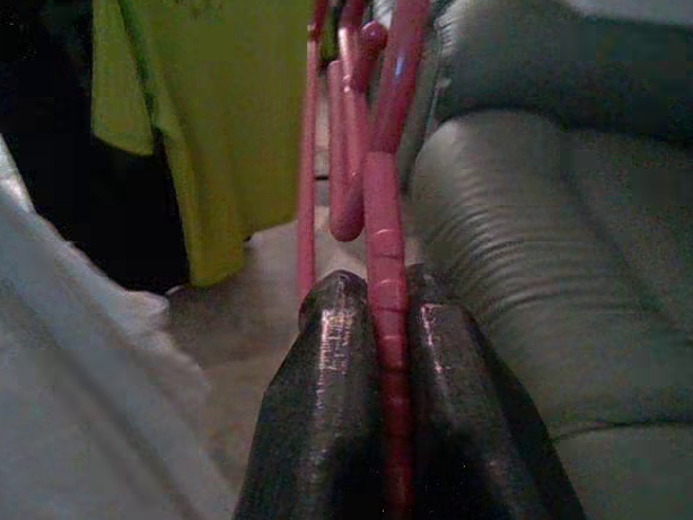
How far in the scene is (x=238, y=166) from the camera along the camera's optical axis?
77.4 cm

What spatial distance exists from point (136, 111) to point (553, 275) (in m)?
0.524

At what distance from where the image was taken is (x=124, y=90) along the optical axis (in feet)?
1.672

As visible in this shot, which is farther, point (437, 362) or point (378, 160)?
point (378, 160)

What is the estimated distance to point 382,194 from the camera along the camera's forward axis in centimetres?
9.1

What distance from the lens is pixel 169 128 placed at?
581 millimetres

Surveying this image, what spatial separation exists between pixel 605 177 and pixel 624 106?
0.513 ft

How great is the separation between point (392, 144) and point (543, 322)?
458mm

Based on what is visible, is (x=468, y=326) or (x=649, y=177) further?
(x=649, y=177)

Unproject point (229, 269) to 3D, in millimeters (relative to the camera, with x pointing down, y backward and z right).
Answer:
(19, -910, -232)

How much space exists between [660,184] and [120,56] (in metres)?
0.812

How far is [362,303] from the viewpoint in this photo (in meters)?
0.077

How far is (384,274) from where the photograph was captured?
83 mm

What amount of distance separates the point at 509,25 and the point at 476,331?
2.783 ft

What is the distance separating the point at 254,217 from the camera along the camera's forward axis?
918mm

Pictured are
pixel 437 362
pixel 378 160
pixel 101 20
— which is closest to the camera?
pixel 437 362

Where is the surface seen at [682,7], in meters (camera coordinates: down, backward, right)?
(-0.434, -0.786, 0.576)

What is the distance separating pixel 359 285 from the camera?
0.082m

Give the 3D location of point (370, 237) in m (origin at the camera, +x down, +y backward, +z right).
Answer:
(-0.004, -0.088, 0.005)

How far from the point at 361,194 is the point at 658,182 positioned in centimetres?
83.8

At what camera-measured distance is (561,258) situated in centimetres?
55.3

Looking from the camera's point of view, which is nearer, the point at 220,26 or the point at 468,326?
the point at 468,326

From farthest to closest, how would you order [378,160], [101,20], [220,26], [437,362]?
[220,26], [101,20], [378,160], [437,362]
